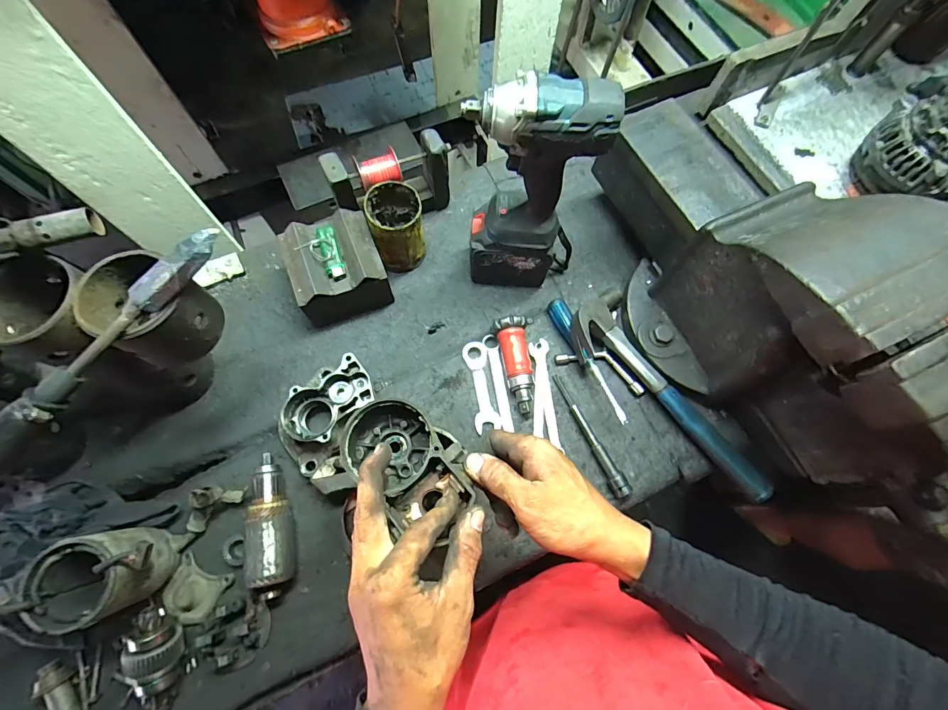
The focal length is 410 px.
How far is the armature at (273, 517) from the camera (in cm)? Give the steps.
Edge pixels: (268, 452), (268, 601)
True size across the view ≈ 18.1 cm
Size in pixels = 601 − 452 = 149 px
Depth = focal length × true size / size in pixels = 410 × 18.1 / 149 = 49.8 cm
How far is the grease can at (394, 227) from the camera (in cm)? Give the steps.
Edge pixels: (385, 181), (411, 271)
True size across the view ≈ 13.4 cm
Size in pixels = √((411 − 385)² + (271 − 181)²) = 94 px
Depth = focal length × true size / size in pixels = 410 × 13.4 / 94 = 58.4 cm
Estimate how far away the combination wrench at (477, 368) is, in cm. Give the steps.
Edge pixels: (473, 341), (488, 425)
True size across the view ≈ 11.9 cm
Size in pixels = √((488 − 473)² + (425 − 341)²) = 85 px
Depth = focal length × true size / size in pixels = 410 × 11.9 / 85 = 57.4 cm
